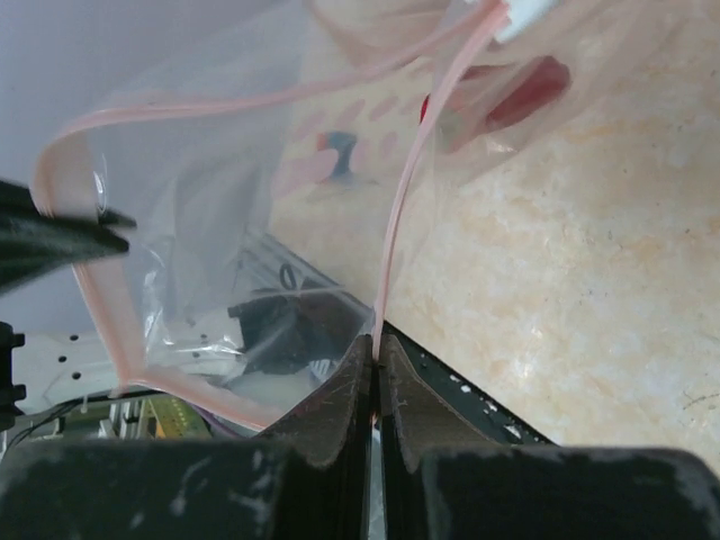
est. distance the surface at <415, 262> to the surface at <668, 228>: 25.5 centimetres
the surface at <432, 226> depth: 50.8 centimetres
the surface at <627, 153> ↔ the surface at <587, 113> distance: 5.0 centimetres
camera range to the surface at <668, 228>: 33.4 centimetres
